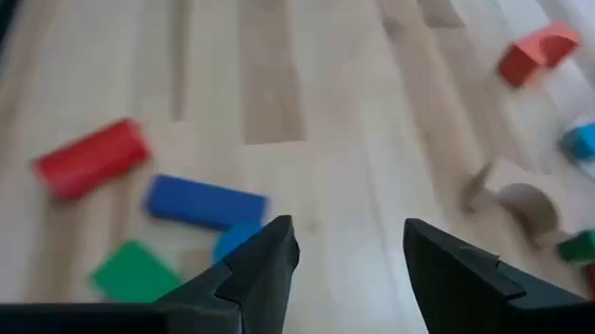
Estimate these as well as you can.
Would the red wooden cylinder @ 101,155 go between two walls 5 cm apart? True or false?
True.
